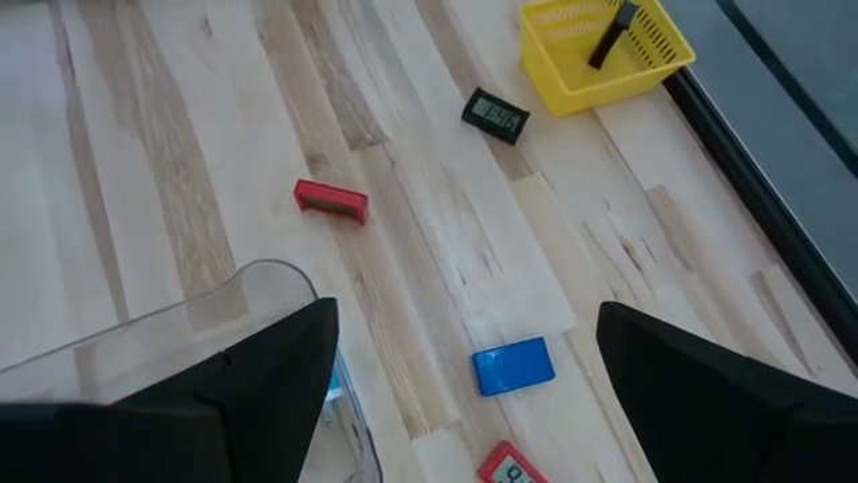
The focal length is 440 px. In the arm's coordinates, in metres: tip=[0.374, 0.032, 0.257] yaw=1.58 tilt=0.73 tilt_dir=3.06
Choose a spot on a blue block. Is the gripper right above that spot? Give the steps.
Blue block: at (514, 365)
Spot straight below the gripper: (413, 384)
Error right in the image ≈ 0.082 m
Error up in the image ≈ 0.014 m
Image right, in the arm's axes = (cos(yaw), sin(yaw)) = (cos(1.58), sin(1.58)) = (-0.009, 1.000)
Image up, in the arm's axes = (-sin(yaw), cos(yaw)) = (-1.000, -0.009)
Move = error right × image right + error up × image up = 0.082 × (-0.009, 1.000) + 0.014 × (-1.000, -0.009) = (-0.015, 0.082) m
Target = tip + move = (0.374, 0.032) + (-0.015, 0.082) = (0.359, 0.114) m
Length of the move = √((-0.015)² + 0.082²) = 0.083 m
Lined up (within 0.02 m)? 0.083 ≥ 0.02, so no
